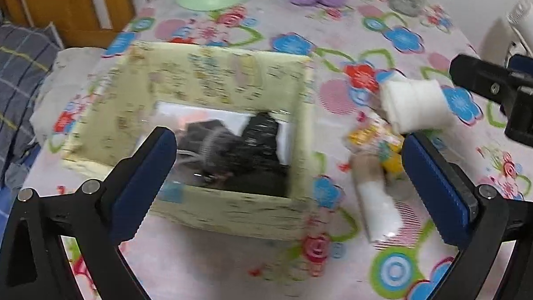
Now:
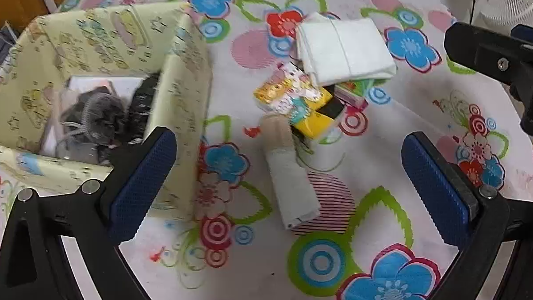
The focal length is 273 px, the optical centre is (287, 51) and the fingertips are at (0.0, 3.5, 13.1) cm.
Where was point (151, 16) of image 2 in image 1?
[271, 63]
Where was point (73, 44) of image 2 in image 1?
[176, 73]
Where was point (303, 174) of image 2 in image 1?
[390, 202]
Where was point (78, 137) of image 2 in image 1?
[189, 164]
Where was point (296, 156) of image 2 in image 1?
[383, 188]
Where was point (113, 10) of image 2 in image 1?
[233, 52]
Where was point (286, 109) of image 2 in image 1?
[375, 151]
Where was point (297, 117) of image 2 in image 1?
[384, 157]
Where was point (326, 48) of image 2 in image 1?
[406, 103]
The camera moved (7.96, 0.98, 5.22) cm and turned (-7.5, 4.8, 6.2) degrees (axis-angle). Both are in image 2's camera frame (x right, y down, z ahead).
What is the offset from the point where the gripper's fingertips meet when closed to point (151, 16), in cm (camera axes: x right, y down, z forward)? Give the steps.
Match in image 1: (271, 63)
Lens distortion: too large to triangulate
Depth by eye ≈ 21.1 cm
Right of the camera ≈ -11.5 cm
Down from the camera ≈ -3.0 cm
From the fingertips = (right, down, depth) - fingertips = (-11.5, -3.0, 21.1) - (0.0, 3.5, 13.1) = (-11.5, -6.5, 8.0) cm
Would the fingertips close on that exact spot? no
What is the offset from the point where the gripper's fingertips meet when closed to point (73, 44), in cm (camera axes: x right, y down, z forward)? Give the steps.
Match in image 1: (176, 73)
Lens distortion: too large to triangulate
Depth by eye ≈ 21.9 cm
Right of the camera ≈ -22.2 cm
Down from the camera ≈ -0.8 cm
From the fingertips = (right, down, depth) - fingertips = (-22.2, -0.8, 21.9) - (0.0, 3.5, 13.1) = (-22.2, -4.3, 8.8) cm
Would the fingertips close on that exact spot? no
